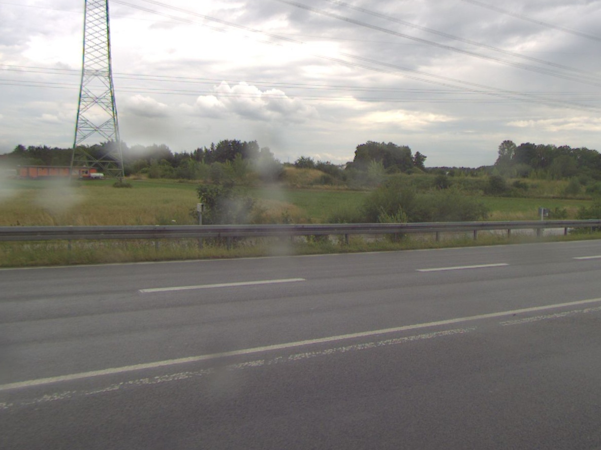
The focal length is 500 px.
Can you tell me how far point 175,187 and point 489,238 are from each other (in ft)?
121

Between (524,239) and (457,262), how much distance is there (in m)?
8.08

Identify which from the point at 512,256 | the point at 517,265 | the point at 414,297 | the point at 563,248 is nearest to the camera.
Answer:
the point at 414,297

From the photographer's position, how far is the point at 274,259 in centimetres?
1152

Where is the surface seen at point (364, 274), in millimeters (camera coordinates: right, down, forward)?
(1211, 908, 9658)

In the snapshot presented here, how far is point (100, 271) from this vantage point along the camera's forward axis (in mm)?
9511

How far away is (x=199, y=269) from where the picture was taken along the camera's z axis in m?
9.91

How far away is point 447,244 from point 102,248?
1057 cm

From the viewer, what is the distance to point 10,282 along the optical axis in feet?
26.4

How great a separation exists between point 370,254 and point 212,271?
4.75 meters

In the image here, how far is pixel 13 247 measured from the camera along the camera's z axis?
11022mm

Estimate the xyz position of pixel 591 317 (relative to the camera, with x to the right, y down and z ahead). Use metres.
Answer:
(3.82, 1.16, 6.71)

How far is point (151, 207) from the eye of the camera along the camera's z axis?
35979 millimetres

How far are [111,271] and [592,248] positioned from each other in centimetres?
1404

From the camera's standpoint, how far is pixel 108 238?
40.2ft

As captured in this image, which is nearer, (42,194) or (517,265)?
(517,265)

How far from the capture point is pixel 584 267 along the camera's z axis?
11387 millimetres

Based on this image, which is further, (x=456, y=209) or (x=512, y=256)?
(x=456, y=209)

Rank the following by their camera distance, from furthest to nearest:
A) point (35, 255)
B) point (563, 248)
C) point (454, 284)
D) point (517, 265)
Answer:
point (563, 248) → point (517, 265) → point (35, 255) → point (454, 284)

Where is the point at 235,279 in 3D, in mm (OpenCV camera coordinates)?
(-1145, 920, 8810)

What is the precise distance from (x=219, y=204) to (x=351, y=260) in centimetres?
740

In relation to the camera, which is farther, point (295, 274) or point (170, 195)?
point (170, 195)

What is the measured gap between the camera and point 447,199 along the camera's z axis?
150 ft
